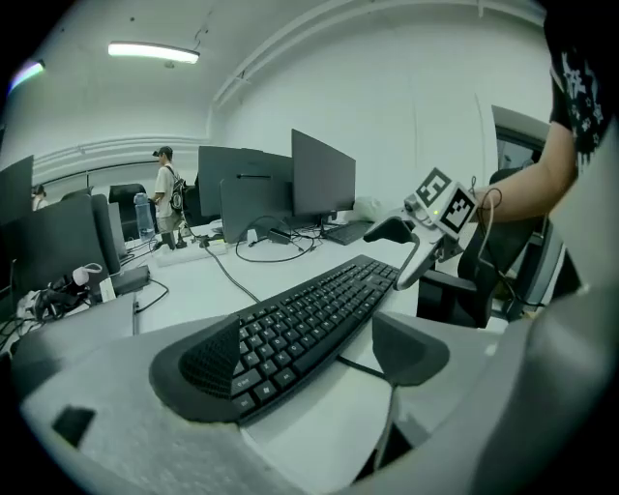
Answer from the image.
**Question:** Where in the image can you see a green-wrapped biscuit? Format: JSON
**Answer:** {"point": null}

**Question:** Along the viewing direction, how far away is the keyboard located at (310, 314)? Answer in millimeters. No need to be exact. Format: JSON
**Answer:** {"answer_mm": 209}

